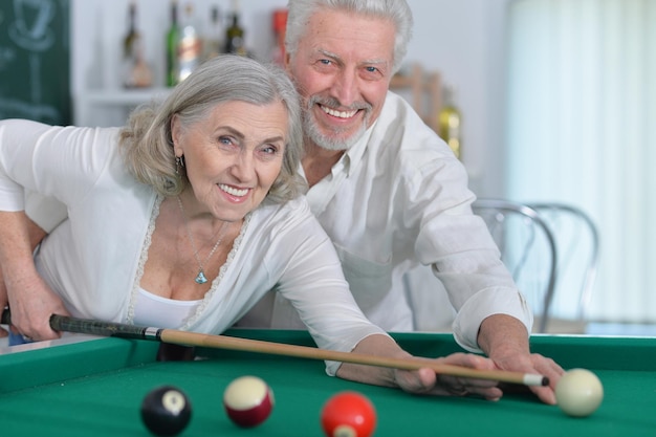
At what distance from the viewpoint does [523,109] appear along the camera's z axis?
17.9 feet

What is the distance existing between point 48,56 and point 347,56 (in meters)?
2.40

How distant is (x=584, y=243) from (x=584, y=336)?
396 centimetres

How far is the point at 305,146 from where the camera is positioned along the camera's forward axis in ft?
7.11

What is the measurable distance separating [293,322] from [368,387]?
762mm

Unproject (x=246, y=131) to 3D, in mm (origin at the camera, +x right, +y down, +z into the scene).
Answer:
(-151, -161, 1778)

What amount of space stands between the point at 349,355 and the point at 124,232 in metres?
0.62

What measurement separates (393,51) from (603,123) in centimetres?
357

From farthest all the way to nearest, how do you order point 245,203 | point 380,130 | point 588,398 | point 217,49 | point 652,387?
1. point 217,49
2. point 380,130
3. point 245,203
4. point 652,387
5. point 588,398

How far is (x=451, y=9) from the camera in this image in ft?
17.1

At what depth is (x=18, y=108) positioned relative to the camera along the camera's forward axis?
12.5 ft

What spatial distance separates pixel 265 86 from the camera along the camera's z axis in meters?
1.82

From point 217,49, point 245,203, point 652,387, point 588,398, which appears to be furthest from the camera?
point 217,49

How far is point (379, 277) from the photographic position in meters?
2.29

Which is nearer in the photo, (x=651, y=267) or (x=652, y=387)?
(x=652, y=387)

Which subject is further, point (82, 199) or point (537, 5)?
point (537, 5)

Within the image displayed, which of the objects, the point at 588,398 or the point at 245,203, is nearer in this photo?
the point at 588,398

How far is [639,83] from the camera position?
537 centimetres

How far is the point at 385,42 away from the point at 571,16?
363 centimetres

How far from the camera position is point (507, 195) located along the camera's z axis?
5520 mm

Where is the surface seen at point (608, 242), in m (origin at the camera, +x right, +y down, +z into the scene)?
(1.59, 0.14, 5.44)

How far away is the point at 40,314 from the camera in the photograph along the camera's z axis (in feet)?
6.29

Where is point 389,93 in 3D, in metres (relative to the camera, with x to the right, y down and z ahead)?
(0.15, -0.30, 2.30)
